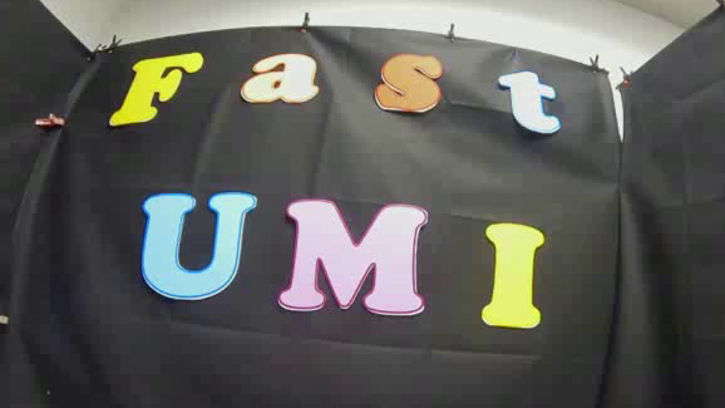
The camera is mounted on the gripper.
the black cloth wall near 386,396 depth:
34 inches.
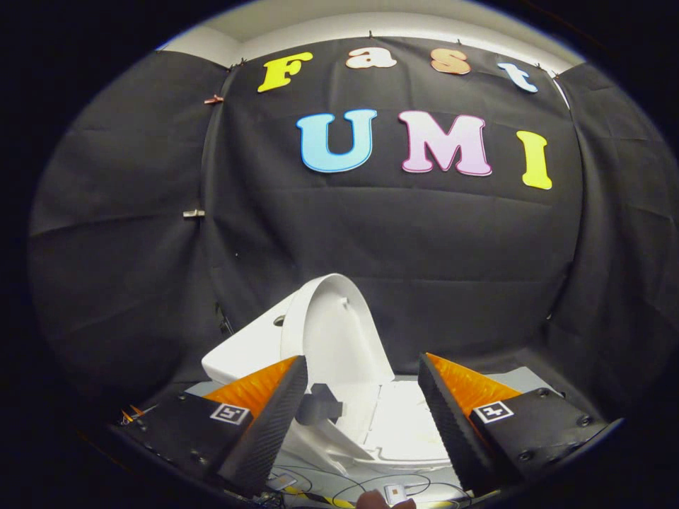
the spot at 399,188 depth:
31 inches.
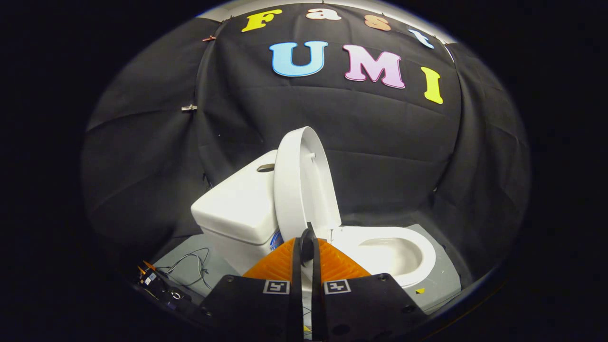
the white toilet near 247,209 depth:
7 inches.
